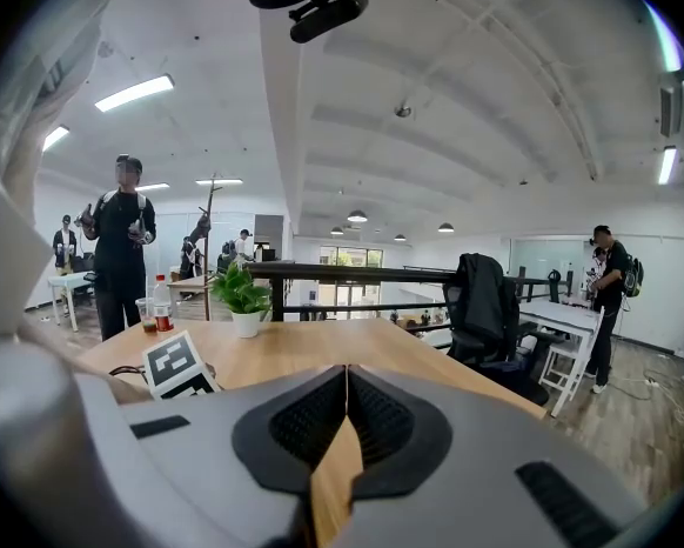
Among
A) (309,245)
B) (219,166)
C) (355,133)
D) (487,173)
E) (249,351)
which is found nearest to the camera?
(249,351)

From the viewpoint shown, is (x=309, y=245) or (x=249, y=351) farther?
(x=309, y=245)

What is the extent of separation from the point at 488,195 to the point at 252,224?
7.38 meters

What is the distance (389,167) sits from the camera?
4175 mm

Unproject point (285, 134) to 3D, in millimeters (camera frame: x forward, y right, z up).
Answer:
(1287, -497, 1208)

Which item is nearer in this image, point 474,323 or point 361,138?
point 474,323

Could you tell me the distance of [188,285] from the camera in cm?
144.0

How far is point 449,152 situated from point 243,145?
181.52 inches

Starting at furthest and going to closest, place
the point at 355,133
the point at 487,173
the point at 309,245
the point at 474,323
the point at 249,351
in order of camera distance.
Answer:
the point at 309,245, the point at 487,173, the point at 355,133, the point at 474,323, the point at 249,351

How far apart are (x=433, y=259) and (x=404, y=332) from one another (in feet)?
22.50

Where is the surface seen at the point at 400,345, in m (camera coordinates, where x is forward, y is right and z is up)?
(0.609, 0.215, -0.263)

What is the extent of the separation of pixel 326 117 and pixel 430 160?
101.92 inches

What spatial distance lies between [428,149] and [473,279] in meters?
3.68

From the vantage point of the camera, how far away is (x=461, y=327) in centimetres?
98.0

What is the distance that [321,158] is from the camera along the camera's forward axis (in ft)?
12.98

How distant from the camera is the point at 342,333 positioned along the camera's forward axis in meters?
0.70

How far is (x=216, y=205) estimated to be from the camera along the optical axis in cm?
449.4

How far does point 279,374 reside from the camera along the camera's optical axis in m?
0.40

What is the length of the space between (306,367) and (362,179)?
5164mm

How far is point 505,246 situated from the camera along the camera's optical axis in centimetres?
432.9

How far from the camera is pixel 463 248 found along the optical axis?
5.54 m

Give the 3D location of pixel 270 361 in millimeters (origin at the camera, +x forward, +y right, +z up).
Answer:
(454, -203, -247)

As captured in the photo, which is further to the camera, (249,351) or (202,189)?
(202,189)
